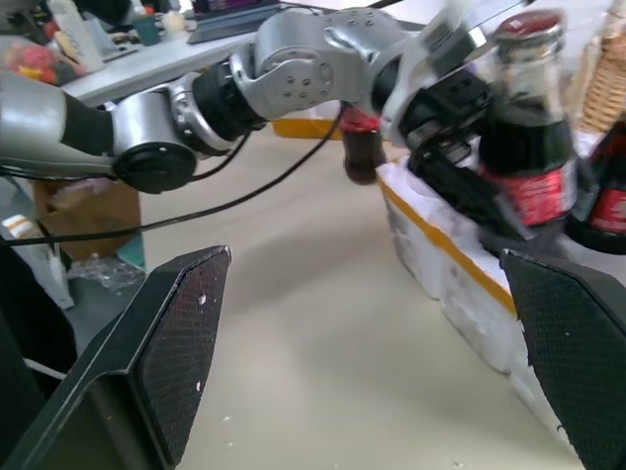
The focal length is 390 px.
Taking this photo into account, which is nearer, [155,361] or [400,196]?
[155,361]

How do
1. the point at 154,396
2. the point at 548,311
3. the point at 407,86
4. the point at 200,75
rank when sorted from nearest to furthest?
the point at 154,396, the point at 548,311, the point at 407,86, the point at 200,75

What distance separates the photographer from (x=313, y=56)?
26.8 cm

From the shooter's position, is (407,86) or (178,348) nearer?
(178,348)

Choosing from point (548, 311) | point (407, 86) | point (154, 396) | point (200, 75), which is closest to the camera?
point (154, 396)

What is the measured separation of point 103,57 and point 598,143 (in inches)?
59.50

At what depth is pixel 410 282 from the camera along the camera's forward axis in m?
0.368

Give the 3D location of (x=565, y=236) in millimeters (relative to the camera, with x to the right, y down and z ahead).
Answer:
(172, 1, 267)

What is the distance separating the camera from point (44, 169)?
0.292 meters

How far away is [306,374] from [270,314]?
74 millimetres

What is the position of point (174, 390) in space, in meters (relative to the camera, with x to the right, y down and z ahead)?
(-0.024, 0.027, 0.067)

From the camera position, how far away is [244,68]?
0.940ft

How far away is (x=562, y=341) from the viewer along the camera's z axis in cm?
7.6

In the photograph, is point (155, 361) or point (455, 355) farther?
point (455, 355)

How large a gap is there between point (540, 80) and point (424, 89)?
0.197 feet

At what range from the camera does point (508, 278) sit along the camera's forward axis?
99 millimetres

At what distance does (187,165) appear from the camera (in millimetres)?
327

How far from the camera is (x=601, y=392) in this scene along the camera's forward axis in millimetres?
65

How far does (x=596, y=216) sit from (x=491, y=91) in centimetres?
11.0

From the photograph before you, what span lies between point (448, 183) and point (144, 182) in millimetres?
241

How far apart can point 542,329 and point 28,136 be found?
0.329m

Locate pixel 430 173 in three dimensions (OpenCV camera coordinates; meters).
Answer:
(0.074, -0.039, 0.247)

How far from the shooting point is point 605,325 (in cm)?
6.5
